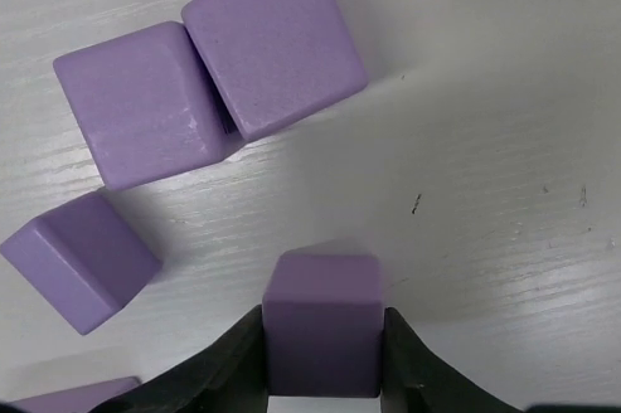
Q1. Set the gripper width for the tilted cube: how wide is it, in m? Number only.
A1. 0.030

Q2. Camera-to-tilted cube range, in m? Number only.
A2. 0.120

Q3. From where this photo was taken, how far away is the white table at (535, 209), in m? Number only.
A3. 0.140

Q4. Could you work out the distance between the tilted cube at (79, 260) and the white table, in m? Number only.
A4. 0.121

